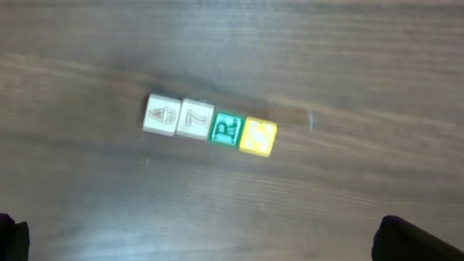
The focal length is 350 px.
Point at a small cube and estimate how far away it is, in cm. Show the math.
Location: (163, 107)
Opposite edges: (157, 132), (166, 97)
Span in pixels = √((166 − 157)² + (132 − 97)²) = 36 px
Physical span ≈ 3.3 cm
Distance from the camera = focal length × physical span ÷ span in pixels = 350 × 3.3 ÷ 36 = 32.1 cm
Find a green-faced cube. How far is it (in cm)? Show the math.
Location: (227, 123)
Opposite edges: (212, 125), (242, 132)
Span in pixels = √((242 − 212)² + (132 − 125)²) = 31 px
Physical span ≈ 2.8 cm
Distance from the camera = focal length × physical span ÷ span in pixels = 350 × 2.8 ÷ 31 = 31.6 cm
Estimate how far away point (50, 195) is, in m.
0.35
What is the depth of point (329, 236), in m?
0.38
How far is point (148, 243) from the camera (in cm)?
36.2
